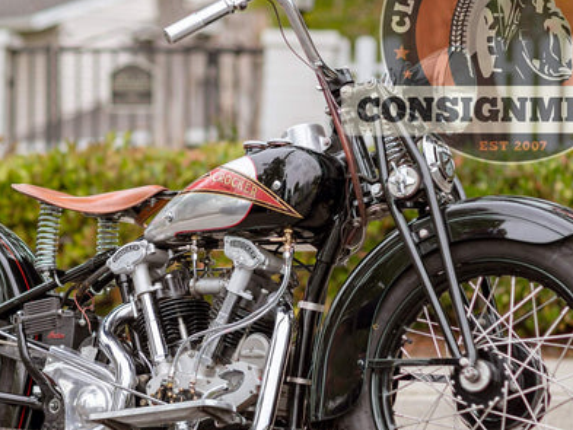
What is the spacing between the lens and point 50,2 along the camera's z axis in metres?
26.2

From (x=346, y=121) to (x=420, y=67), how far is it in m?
0.28

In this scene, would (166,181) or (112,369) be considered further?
(166,181)

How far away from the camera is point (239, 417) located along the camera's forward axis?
359 centimetres

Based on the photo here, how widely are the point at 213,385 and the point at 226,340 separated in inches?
6.7

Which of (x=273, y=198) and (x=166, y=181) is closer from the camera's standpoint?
(x=273, y=198)

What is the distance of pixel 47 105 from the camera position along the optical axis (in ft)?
34.6

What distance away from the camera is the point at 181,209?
3.75 metres

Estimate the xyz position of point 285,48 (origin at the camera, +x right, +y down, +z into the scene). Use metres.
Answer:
(-0.01, -1.35, 9.56)

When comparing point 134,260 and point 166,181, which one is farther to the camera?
point 166,181

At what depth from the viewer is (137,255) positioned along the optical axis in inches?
151

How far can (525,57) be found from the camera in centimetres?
826

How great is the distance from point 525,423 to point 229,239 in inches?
41.5

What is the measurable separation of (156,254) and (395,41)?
5.09 meters

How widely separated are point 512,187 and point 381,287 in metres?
3.50

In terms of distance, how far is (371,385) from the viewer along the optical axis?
3.52 meters

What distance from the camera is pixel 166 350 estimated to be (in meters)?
3.76

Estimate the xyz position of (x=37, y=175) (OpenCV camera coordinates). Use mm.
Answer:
(-1537, -243, 7152)

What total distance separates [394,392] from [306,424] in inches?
11.4

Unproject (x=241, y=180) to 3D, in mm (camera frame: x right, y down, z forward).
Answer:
(-141, -109, 3643)

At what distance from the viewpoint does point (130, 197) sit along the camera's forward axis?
12.8 feet
